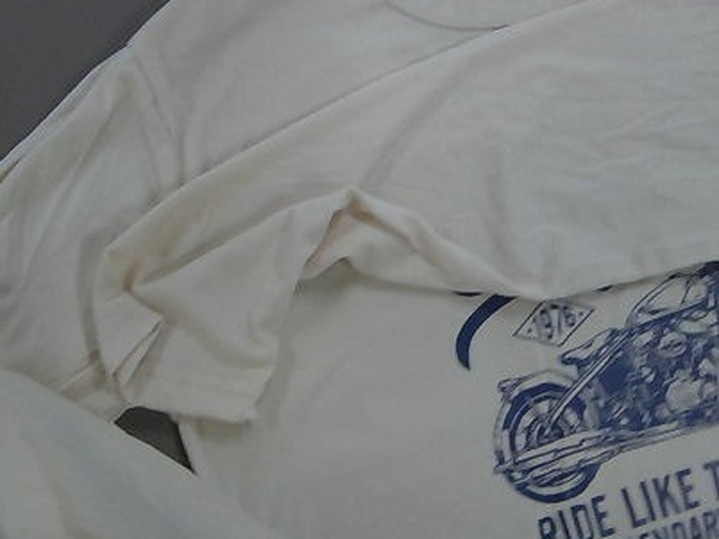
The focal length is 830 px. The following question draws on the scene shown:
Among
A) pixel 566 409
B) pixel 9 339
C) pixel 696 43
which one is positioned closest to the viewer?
pixel 9 339

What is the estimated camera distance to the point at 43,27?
38.0 cm

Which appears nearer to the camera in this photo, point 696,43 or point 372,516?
point 372,516

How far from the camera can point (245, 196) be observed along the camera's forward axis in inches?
15.00

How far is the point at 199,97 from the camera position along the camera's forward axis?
38.4 centimetres

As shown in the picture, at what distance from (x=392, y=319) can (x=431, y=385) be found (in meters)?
0.03

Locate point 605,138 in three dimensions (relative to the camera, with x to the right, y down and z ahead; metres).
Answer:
(0.118, -0.063, 0.405)

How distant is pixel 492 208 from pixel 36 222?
0.689ft

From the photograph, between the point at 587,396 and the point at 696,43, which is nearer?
the point at 587,396

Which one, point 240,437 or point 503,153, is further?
point 503,153

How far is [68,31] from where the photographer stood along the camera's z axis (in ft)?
1.25

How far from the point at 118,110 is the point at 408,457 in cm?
20.5

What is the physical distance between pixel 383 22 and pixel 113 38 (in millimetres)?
130

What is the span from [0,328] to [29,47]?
13.2 centimetres

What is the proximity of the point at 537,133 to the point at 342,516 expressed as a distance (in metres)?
0.20

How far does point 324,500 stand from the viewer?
36.6cm

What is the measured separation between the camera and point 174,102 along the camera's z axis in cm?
38.2

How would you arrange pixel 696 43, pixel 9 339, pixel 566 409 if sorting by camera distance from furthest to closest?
pixel 696 43
pixel 566 409
pixel 9 339

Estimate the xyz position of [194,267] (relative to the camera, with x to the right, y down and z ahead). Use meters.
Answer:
(-0.075, -0.001, 0.374)

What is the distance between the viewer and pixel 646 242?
15.61 inches

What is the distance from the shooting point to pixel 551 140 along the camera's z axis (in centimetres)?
40.2

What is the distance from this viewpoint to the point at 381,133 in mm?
392

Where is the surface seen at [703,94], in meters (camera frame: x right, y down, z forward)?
(0.168, -0.086, 0.414)
